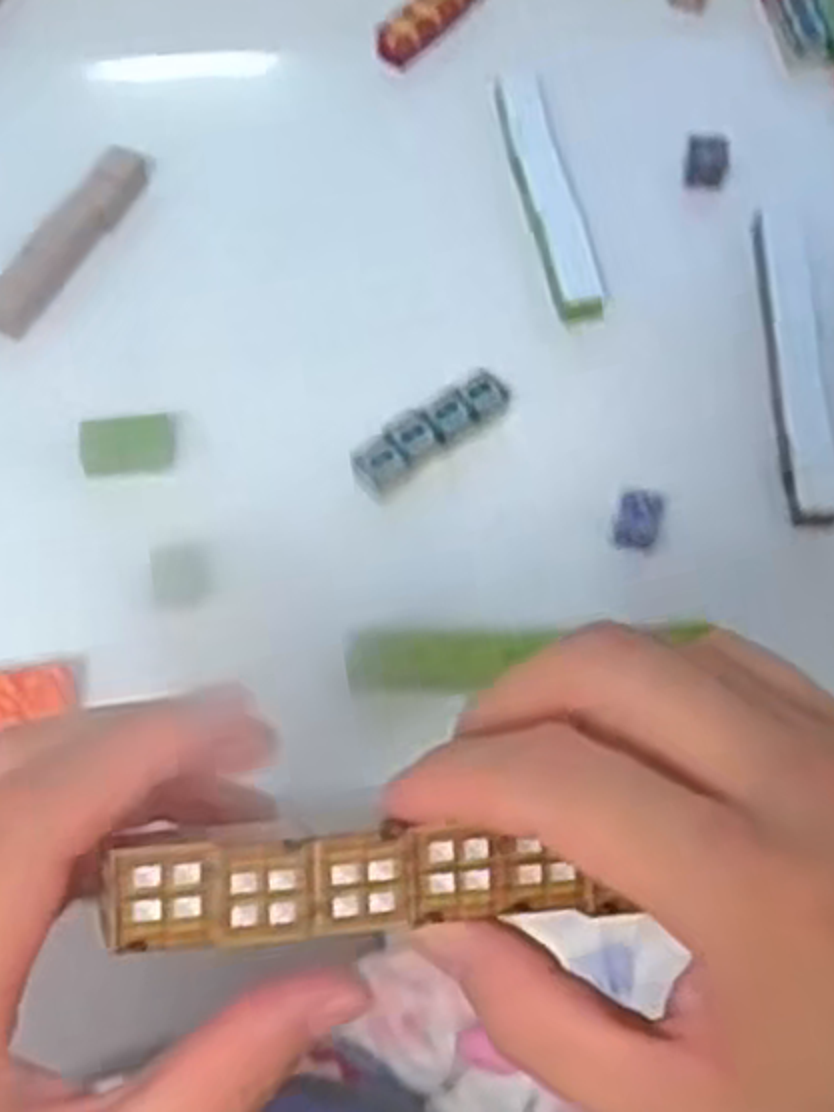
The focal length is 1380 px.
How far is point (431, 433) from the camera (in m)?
0.650
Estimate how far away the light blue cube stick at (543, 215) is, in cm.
72.8
